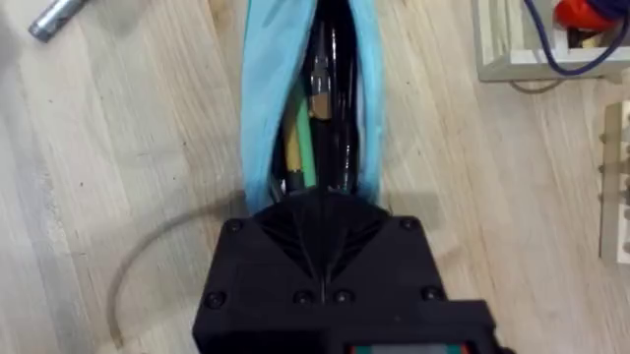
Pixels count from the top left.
i need the depth for the point at (189, 29)
[1] 45.8 centimeters [2] 79.9 centimeters [3] 26.3 centimeters
3
How far is it from the point at (176, 256) over to the point at (90, 15)?
[1] 31.5 centimeters [2] 18.3 centimeters
2
What's the camera depth reading for the point at (7, 172)?
[1] 14.0 centimeters [2] 76.4 centimeters [3] 43.4 centimeters [4] 24.6 centimeters
4
The point at (444, 98): more than 10 centimeters from the lens or not?
[1] Yes [2] No
1
